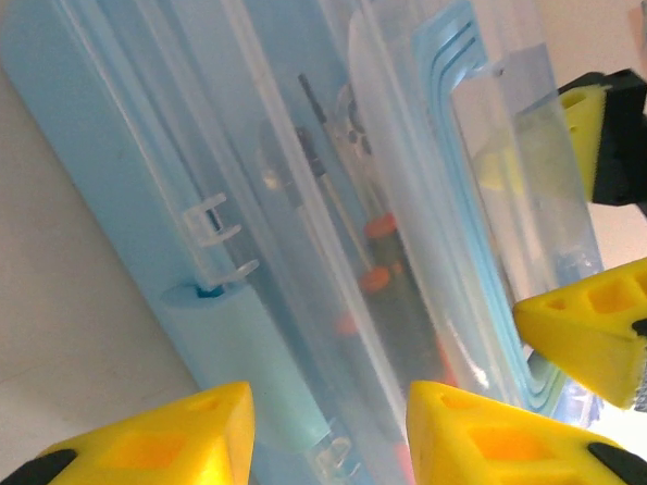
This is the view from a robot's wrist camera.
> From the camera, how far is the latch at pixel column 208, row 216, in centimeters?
10.7
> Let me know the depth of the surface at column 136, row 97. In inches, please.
4.0
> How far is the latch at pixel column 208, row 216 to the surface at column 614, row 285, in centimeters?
11.4
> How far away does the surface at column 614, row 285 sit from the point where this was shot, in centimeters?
12.1
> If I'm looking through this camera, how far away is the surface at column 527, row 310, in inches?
5.2
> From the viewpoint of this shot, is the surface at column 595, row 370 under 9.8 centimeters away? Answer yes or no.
No
